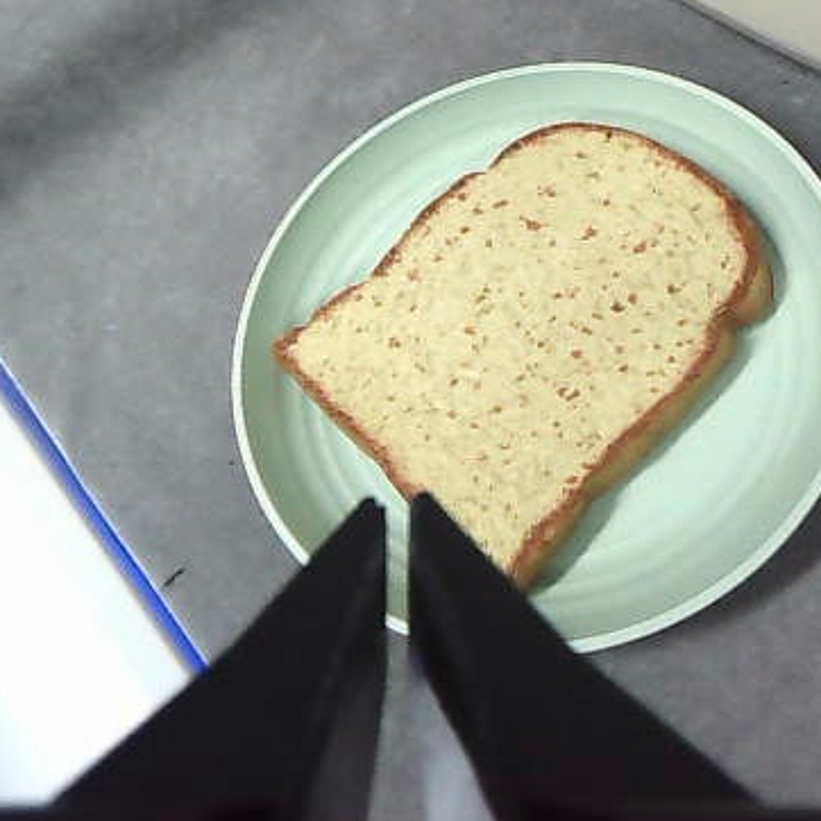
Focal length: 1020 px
Prompt: With the gripper camera view in mind, would the bread be wider than 2.5 inches?
Response: Yes.

Prompt: which way does the bread move in the image to get to the mint-green plate near (729, 486), up or down?
Response: down

Prompt: Moving the mint-green plate near (729, 486) toward the bread: is that a move to the left or to the right in this view?
Response: left

